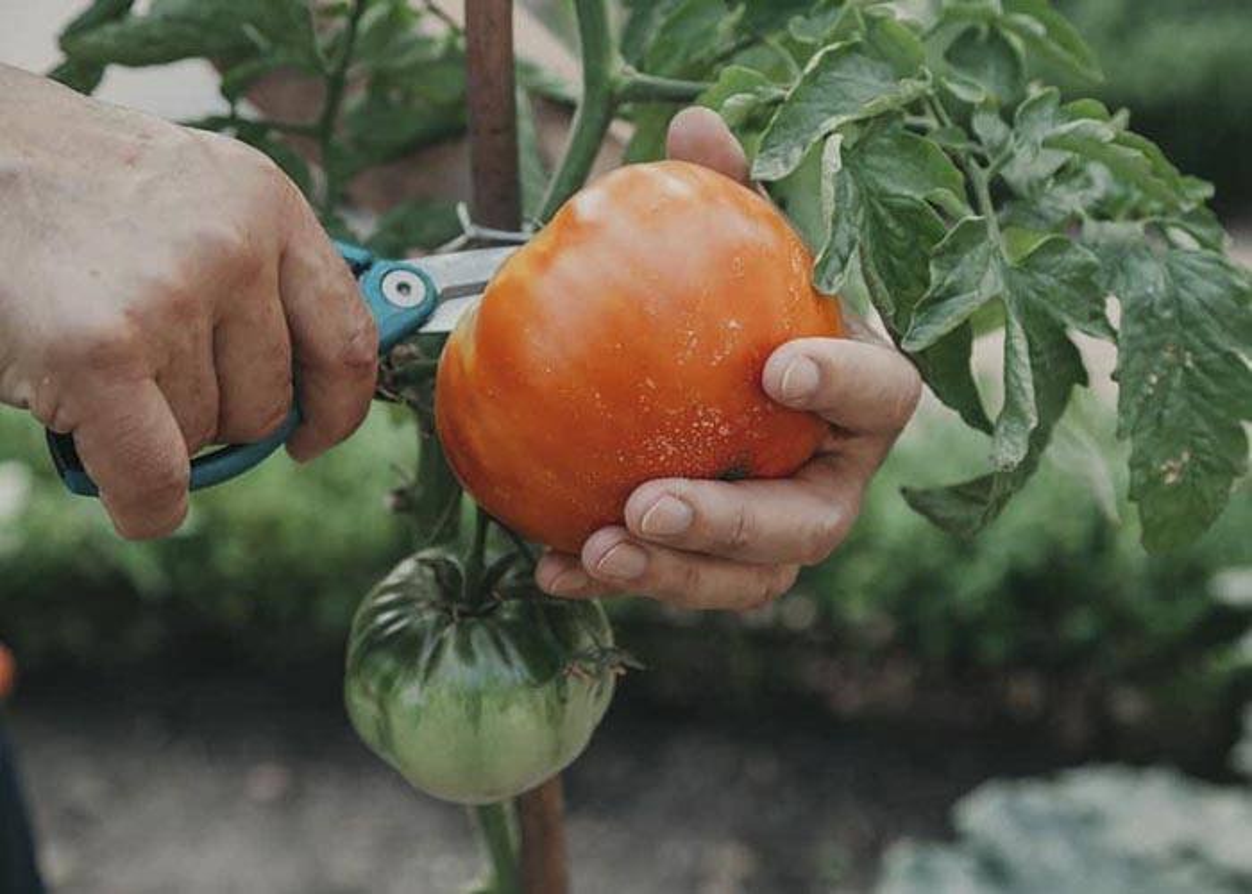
the green unripe tomato at (474,685) est. width - 7.1 cm
the ripe orange tomato at (630,351) width estimate - 10.0 cm
